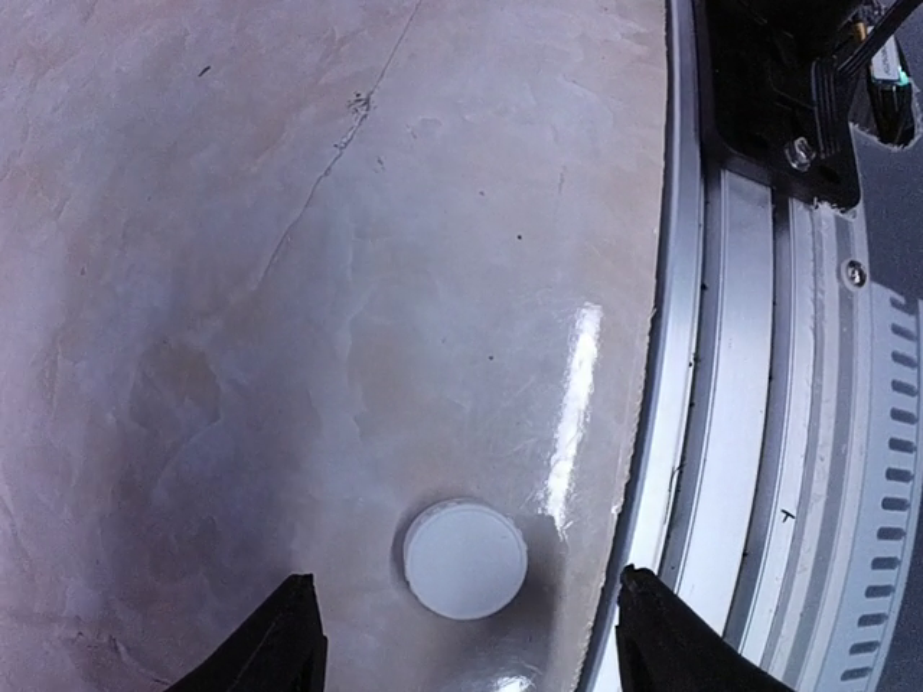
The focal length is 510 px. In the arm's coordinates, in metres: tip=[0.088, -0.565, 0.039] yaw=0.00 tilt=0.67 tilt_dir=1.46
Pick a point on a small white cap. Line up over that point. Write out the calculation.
Small white cap: at (466, 561)
Spot straight below the gripper: (460, 571)
Error right in the image ~ 0.002 m
Error up in the image ~ 0.002 m
Image right, in the arm's axes = (cos(yaw), sin(yaw)) = (cos(0.00), sin(0.00)) = (1.000, 0.000)
Image up, in the arm's axes = (-sin(yaw), cos(yaw)) = (0.000, 1.000)
Move = error right * image right + error up * image up = 0.002 * (1.000, 0.000) + 0.002 * (0.000, 1.000) = (0.002, 0.002) m
Target = tip + move = (0.088, -0.565) + (0.002, 0.002) = (0.090, -0.563) m
Distance to move = sqrt(0.002**2 + 0.002**2) = 0.003 m
Lined up to begin with (within 0.02 m)? 0.003 < 0.02, so yes
